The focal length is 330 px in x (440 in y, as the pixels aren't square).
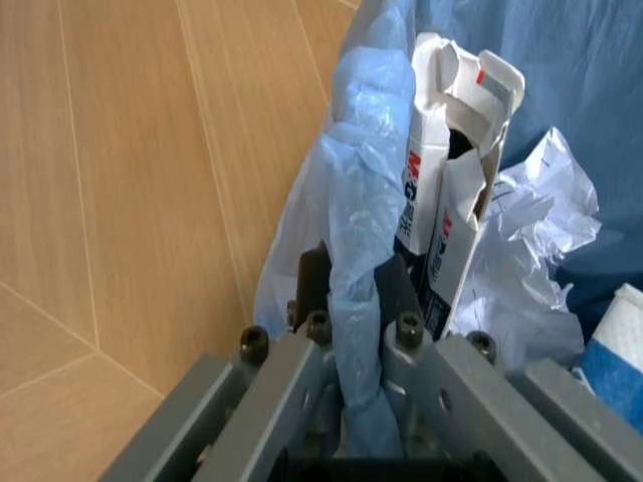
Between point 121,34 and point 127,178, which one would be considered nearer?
point 127,178

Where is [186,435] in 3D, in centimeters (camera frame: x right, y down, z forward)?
(-2.9, 3.1, 6.9)

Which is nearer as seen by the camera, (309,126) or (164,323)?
(164,323)

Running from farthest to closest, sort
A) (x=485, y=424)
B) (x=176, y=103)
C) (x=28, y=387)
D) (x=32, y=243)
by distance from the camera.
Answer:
(x=176, y=103)
(x=32, y=243)
(x=28, y=387)
(x=485, y=424)

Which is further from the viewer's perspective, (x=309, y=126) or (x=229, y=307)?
(x=309, y=126)

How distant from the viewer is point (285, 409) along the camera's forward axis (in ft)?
0.233

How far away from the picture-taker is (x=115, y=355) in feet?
0.977

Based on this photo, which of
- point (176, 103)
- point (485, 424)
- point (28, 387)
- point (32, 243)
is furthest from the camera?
point (176, 103)

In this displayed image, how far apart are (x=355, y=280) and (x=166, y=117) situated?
14.44 inches

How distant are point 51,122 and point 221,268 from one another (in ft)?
0.843

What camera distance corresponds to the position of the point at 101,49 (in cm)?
41.3

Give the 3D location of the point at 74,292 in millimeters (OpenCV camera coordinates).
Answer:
(-240, 36, 315)

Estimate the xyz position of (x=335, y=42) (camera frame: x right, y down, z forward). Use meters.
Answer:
(0.019, -0.189, 0.408)

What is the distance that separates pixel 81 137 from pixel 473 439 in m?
0.449

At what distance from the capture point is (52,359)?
0.973 ft

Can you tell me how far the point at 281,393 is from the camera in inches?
2.84

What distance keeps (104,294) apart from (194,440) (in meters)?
0.303

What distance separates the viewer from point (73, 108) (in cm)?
38.4

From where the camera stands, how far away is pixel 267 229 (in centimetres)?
33.3

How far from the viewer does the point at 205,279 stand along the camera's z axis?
31.8 cm

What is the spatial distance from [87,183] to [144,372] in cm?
17.6

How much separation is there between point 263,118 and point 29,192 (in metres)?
0.258

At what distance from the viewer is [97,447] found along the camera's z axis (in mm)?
276
